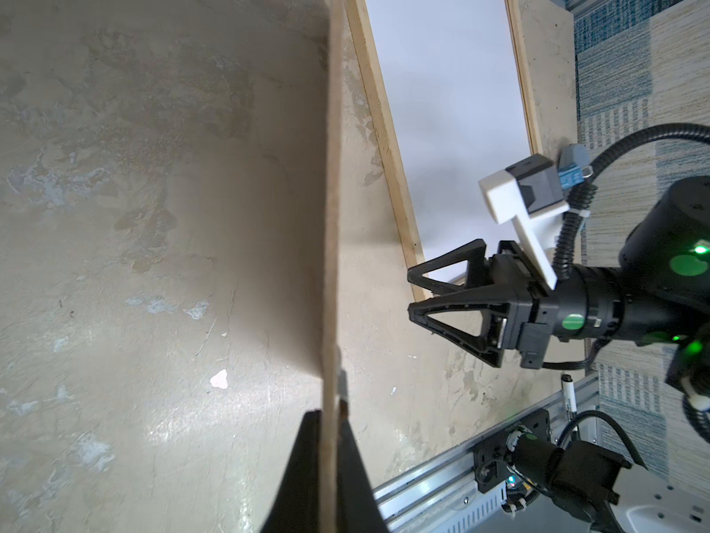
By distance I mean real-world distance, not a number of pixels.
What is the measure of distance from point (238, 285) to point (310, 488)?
0.848ft

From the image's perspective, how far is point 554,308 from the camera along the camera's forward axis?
0.232 m

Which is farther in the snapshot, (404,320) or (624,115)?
(624,115)

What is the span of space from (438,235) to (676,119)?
50.8 centimetres

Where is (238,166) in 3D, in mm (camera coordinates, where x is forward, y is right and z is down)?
(293, -121, -96)

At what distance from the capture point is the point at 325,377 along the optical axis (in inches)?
2.17

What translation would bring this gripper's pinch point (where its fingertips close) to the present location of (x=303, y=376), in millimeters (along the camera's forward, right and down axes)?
(243, -50, 69)

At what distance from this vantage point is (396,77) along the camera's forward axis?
401 millimetres

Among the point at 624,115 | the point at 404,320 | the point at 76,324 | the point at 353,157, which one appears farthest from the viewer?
the point at 624,115

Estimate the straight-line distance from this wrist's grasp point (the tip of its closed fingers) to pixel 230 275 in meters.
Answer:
0.233

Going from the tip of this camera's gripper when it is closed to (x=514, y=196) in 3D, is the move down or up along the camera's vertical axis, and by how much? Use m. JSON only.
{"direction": "up", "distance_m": 0.097}

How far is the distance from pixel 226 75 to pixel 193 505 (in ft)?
1.302

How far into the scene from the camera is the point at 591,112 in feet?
2.205

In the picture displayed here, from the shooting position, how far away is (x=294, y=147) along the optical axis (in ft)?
1.067

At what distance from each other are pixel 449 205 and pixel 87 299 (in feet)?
1.460

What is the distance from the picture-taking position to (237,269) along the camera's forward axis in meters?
0.296

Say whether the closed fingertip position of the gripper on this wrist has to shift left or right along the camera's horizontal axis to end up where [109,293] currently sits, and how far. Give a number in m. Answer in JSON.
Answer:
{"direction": "left", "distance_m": 0.202}

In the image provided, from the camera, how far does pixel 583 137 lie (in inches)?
27.07

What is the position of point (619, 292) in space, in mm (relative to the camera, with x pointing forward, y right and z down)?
(256, 204, 19)

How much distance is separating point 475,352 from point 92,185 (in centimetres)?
35.0

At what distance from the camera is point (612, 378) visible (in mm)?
700

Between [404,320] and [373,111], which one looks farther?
[404,320]

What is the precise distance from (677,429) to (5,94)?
3.440 feet

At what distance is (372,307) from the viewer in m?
0.387

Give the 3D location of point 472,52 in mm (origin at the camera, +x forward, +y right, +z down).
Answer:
(481, 182, -315)

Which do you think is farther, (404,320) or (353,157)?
(404,320)

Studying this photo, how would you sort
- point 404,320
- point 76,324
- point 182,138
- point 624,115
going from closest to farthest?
point 76,324 → point 182,138 → point 404,320 → point 624,115
